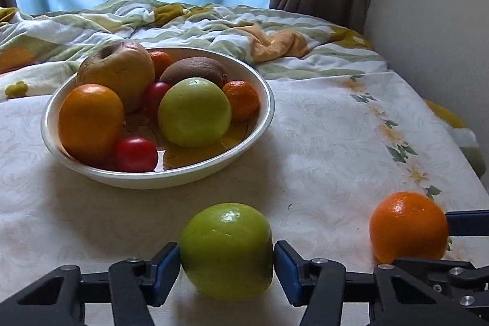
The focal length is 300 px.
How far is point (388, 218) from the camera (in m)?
0.169
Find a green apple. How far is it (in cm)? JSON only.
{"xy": [226, 243], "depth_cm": 12.8}
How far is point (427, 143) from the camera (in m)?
0.271
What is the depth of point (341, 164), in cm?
24.4
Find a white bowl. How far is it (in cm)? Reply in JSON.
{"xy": [237, 69], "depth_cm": 28.0}
